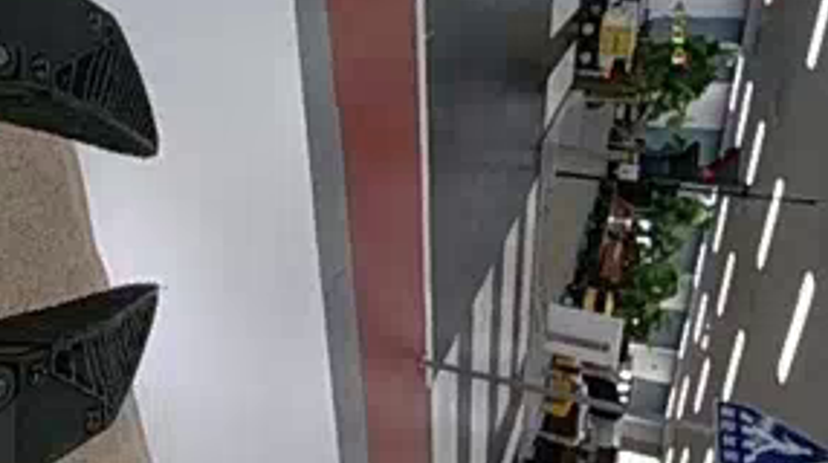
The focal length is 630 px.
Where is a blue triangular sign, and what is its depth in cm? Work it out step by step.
Location: (768, 452)
Endpoints: (716, 441), (812, 441)
Apparent span = 812 - 716 = 96 px
Physical span: about 43.4 cm
Depth = focal length * physical span / apparent span = 630 * 43.4 / 96 = 284.8 cm
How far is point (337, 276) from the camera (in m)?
2.454
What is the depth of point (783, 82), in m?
8.511
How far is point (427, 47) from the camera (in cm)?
306.8
